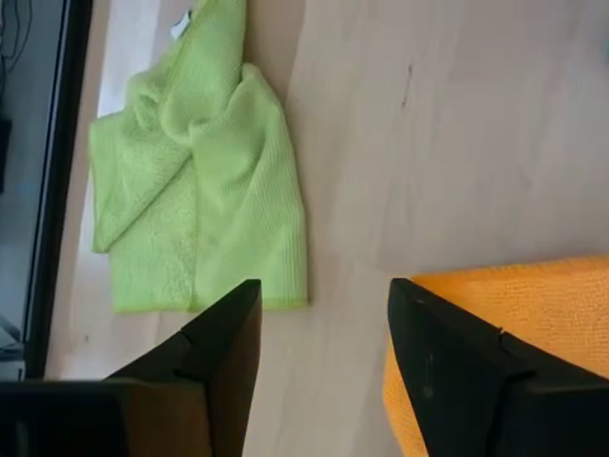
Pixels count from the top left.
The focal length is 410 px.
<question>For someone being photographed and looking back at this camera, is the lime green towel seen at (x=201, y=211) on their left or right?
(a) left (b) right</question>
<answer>(b)</answer>
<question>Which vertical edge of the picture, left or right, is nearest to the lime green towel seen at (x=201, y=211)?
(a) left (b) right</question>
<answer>(a)</answer>
